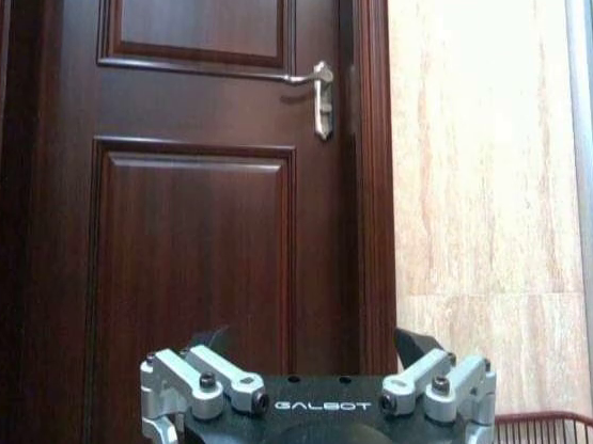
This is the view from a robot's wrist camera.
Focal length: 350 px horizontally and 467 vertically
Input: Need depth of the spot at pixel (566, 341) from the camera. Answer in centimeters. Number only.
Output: 80.7
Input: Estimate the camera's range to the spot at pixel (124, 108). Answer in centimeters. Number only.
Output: 76.7
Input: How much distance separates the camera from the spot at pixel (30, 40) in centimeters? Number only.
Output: 70.7
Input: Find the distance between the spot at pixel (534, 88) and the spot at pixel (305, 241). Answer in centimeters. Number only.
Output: 64.2
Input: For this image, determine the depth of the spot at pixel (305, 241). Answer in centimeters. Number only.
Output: 82.2
